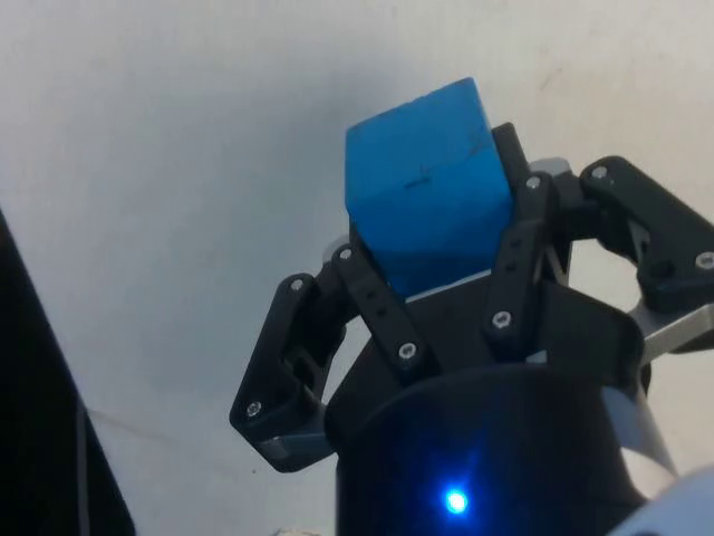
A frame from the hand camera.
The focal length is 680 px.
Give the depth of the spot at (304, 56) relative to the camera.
333 mm
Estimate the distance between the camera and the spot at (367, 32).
324 mm
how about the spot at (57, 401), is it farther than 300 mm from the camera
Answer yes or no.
yes
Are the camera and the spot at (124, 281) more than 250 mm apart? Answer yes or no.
yes
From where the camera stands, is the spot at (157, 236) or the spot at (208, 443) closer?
the spot at (157, 236)
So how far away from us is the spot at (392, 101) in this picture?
346 mm
